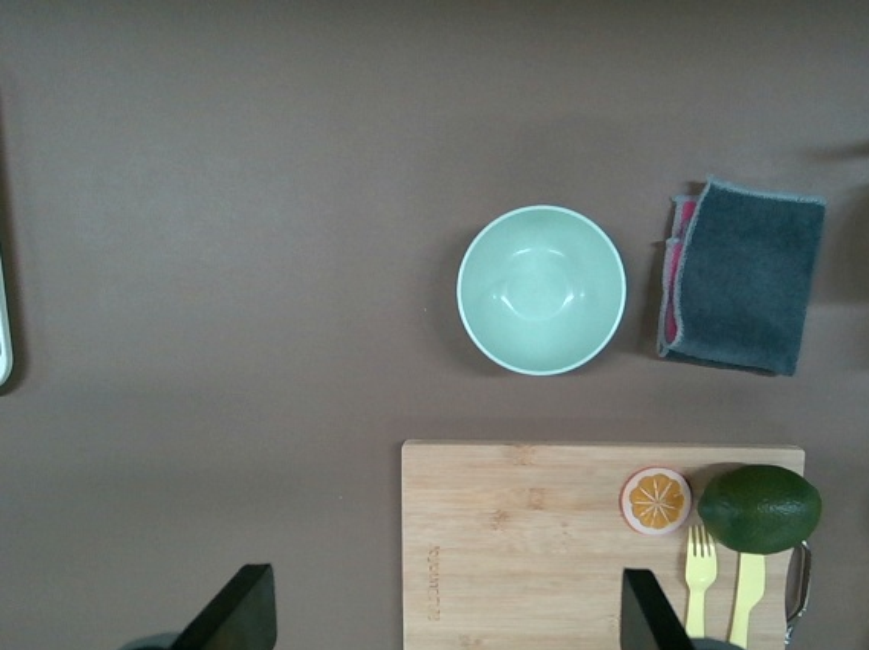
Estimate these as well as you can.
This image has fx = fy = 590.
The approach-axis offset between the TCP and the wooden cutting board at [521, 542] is 31.3 cm.
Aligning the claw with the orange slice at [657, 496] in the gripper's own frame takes 14.8 cm to the right and 8.0 cm down.
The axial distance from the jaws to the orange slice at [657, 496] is 30.7 cm.
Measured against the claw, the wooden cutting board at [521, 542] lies right.
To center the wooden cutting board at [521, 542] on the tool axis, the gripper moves 3.8 cm to the right and 12.1 cm down.
